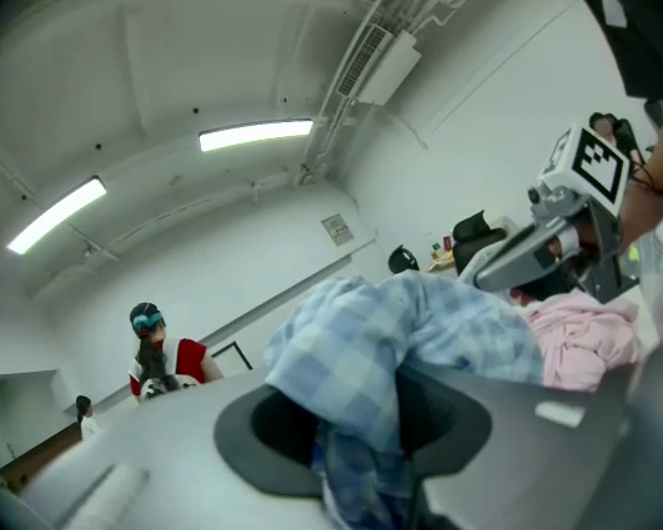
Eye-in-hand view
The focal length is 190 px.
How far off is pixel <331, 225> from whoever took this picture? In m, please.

about 3.346 m

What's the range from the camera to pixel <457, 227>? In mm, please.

about 1246 mm

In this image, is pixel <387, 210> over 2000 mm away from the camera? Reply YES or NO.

YES

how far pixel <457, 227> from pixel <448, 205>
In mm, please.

about 1304 mm

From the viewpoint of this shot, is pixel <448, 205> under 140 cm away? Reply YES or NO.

NO

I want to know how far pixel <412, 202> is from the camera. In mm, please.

about 2673 mm

